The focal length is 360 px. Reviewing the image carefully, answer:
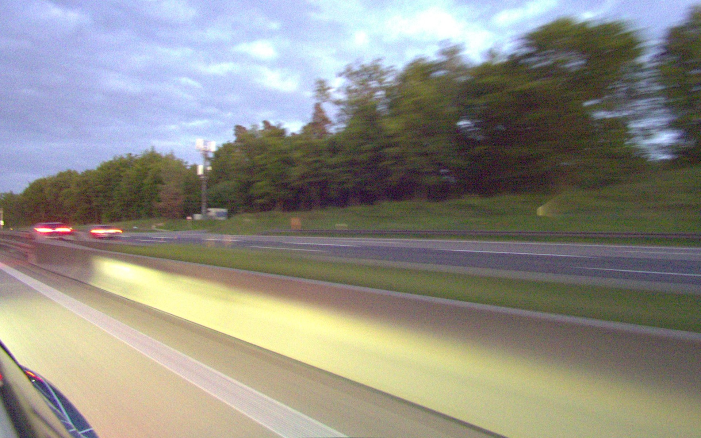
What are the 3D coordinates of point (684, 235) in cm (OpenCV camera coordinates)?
(1806, 93, 1941)

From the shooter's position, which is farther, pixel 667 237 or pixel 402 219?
pixel 402 219

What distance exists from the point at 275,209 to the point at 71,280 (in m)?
49.9

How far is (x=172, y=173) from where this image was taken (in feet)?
252

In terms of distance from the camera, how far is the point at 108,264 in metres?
8.35

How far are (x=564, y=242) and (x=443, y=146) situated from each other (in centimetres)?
1465

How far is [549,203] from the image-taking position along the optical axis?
30017 mm

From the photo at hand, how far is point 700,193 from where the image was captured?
23.7m

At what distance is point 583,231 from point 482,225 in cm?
710

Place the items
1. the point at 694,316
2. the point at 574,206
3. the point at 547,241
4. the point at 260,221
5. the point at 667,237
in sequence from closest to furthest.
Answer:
the point at 694,316
the point at 667,237
the point at 547,241
the point at 574,206
the point at 260,221

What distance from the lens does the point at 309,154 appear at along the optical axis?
46.6m

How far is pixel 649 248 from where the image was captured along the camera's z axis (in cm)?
1885

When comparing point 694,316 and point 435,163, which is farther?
point 435,163

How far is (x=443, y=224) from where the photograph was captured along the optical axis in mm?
32107

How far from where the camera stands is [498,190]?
41055mm

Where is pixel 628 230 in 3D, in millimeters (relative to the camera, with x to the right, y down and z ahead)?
(17315, 758, 22251)

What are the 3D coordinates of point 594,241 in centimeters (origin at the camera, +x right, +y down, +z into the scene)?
(1525, 138, 2231)

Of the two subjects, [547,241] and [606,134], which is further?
[606,134]

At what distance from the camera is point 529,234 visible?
24.4 metres

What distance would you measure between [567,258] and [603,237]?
1033cm

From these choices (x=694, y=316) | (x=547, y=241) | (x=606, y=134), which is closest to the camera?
(x=694, y=316)

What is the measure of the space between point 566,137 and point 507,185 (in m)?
8.80

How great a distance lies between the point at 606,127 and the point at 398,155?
1678 centimetres
